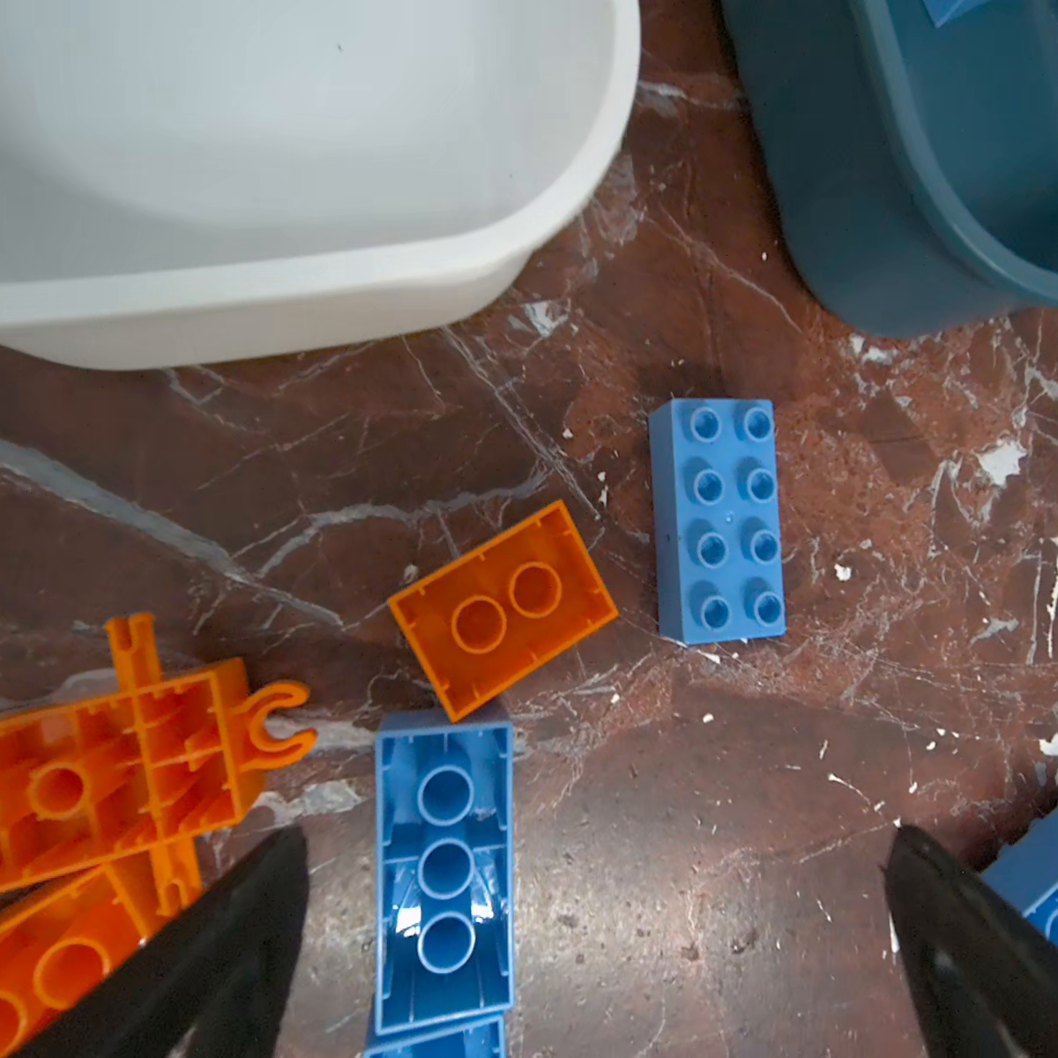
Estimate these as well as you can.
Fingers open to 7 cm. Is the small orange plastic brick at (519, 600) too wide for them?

no

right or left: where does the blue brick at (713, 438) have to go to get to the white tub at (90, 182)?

left

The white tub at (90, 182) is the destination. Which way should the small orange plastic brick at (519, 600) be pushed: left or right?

left

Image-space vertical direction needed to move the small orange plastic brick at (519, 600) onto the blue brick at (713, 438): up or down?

up

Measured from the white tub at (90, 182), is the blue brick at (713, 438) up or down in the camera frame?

down

